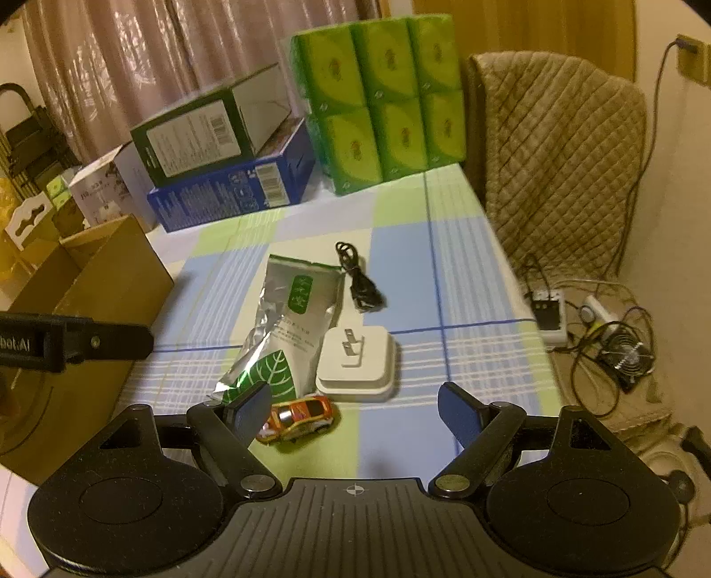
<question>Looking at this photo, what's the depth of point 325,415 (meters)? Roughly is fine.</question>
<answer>~0.25 m</answer>
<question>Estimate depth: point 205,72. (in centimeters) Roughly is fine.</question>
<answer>~109 cm</answer>
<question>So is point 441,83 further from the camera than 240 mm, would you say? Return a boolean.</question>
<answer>true</answer>
